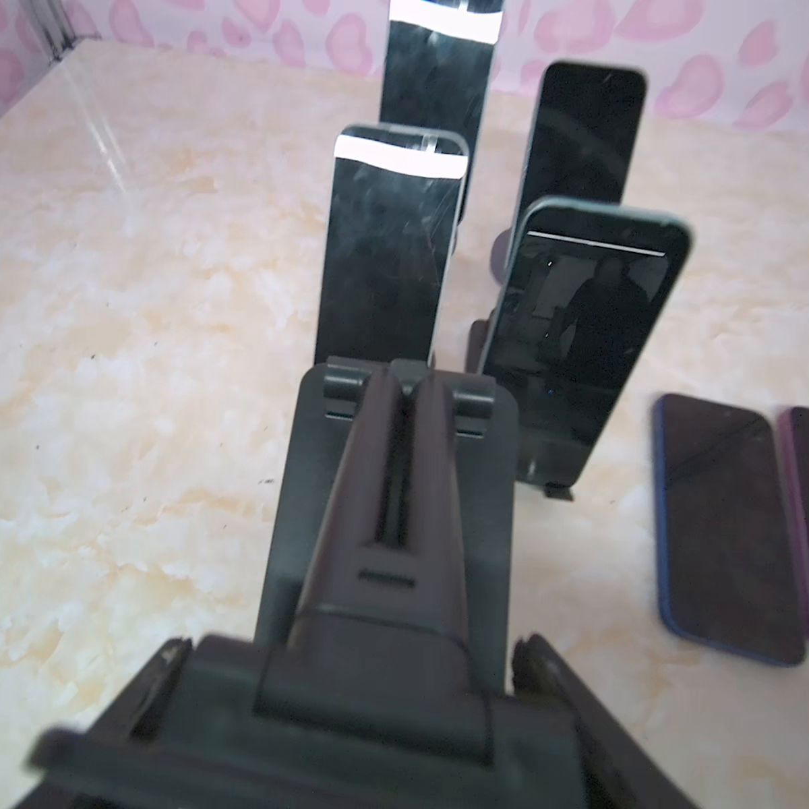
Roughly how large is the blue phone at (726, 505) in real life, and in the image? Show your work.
True size ≈ 14.6 cm
Opposite edges: (722, 404), (733, 653)
Apparent size = √((733 − 722)² + (653 − 404)²) = 249 px
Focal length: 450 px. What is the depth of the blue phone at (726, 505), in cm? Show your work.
Distance from the camera = focal length × true size ÷ apparent size = 450 × 14.6 ÷ 249 = 26.4 cm
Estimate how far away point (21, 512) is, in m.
0.290
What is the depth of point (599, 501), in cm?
28.7
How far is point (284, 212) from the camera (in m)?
0.419
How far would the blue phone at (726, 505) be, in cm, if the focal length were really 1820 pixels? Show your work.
Distance from the camera = focal length × true size ÷ apparent size = 1820 × 14.6 ÷ 249 = 106.7 cm
